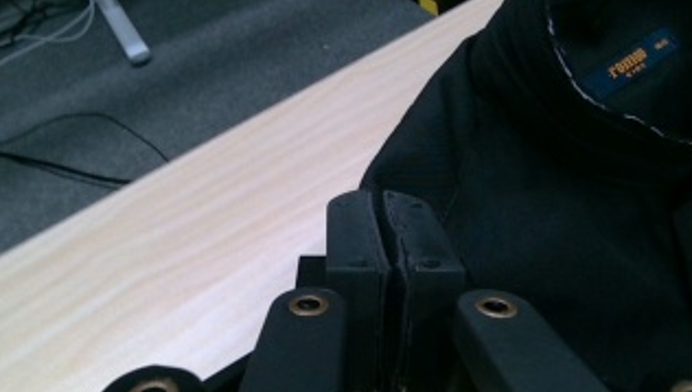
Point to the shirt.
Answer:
(572, 217)

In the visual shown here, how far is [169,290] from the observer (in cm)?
29.8

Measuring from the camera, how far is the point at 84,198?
1168 mm

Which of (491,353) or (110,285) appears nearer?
(491,353)

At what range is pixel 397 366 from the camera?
84 mm

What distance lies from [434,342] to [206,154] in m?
0.321

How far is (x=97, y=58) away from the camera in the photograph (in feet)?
5.018

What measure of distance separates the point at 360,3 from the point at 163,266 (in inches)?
58.03

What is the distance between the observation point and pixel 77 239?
0.329 meters

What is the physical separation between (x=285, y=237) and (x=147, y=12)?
1666mm

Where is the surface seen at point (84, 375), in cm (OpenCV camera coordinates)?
(-15.1, 10.4, 26.7)

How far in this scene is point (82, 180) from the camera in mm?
1202

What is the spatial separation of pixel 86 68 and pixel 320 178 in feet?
4.800

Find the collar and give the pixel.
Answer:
[633, 58]

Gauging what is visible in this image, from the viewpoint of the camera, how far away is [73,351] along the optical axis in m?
0.277

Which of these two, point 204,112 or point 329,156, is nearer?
point 329,156

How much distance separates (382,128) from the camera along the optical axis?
37.4 centimetres

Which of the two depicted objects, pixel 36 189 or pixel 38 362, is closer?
pixel 38 362

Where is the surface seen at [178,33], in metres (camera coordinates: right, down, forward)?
(-0.560, -0.540, 1.583)
